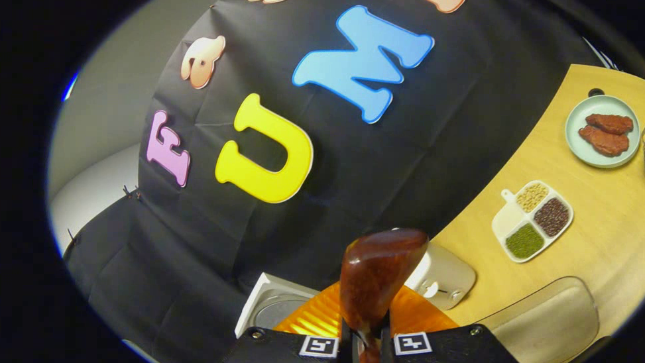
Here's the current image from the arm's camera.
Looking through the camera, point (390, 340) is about 2.4 inches away.
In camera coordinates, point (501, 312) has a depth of 8.0 inches.
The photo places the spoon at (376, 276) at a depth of 2.6 inches.
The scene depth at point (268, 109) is 22.7 inches.
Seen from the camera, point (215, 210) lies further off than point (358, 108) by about 8.7 inches.
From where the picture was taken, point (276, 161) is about 24.5 inches away.
